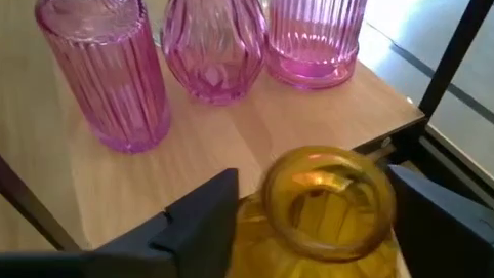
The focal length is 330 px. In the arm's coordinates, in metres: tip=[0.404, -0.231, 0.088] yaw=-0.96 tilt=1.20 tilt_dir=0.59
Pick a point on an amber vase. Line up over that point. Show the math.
Amber vase: at (309, 238)
Going straight down, the gripper lands at: (314, 180)
Gap right in the image ≈ -0.003 m
Gap up in the image ≈ -0.022 m
Image right, in the arm's axes = (cos(yaw), sin(yaw)) = (cos(-0.96), sin(-0.96)) = (0.574, -0.819)
Image up, in the arm's axes = (-sin(yaw), cos(yaw)) = (0.819, 0.574)
Move = gap right × image right + gap up × image up = -0.003 × (0.574, -0.819) + (-0.022) × (0.819, 0.574) = (-0.020, -0.010) m
Target = tip + move = (0.404, -0.231) + (-0.020, -0.010) = (0.384, -0.241) m
Distance to move = √((-0.020)² + (-0.010)²) = 0.022 m
Lined up to begin with (within 0.02 m)? 0.022 ≥ 0.02, so no
